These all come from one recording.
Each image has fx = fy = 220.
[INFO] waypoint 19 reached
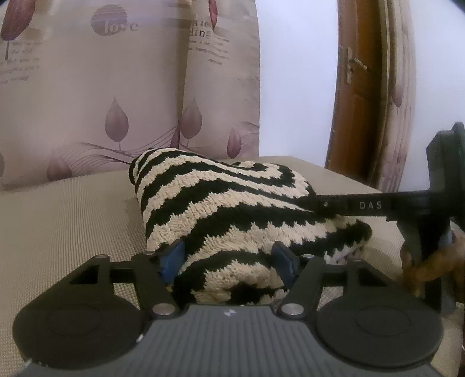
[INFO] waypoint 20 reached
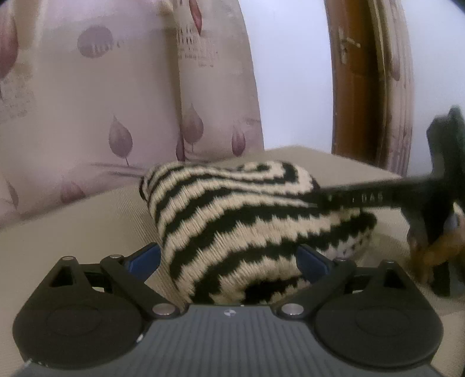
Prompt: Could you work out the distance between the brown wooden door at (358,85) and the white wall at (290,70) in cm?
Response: 43.9

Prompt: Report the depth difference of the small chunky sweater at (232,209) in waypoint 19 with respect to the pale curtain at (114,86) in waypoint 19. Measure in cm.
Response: -20.3

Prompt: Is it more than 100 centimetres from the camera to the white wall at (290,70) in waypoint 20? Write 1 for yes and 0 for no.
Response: 0

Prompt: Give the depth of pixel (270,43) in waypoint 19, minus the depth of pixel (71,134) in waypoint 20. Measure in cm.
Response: 17.2

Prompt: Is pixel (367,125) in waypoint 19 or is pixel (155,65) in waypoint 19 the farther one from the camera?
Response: pixel (367,125) in waypoint 19

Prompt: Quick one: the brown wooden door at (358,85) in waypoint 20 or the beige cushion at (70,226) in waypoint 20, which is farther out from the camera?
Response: brown wooden door

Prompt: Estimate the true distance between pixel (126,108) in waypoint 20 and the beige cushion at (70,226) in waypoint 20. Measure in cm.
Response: 25.9

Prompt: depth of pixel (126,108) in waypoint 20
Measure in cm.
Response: 40.2

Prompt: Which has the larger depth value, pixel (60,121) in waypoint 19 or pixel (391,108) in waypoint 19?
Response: pixel (391,108) in waypoint 19

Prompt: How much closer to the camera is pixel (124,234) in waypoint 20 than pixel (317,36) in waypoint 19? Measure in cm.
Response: 30.0

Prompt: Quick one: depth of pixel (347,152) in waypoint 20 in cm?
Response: 93.0

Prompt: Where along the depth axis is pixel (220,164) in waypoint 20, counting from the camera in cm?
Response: 52.5

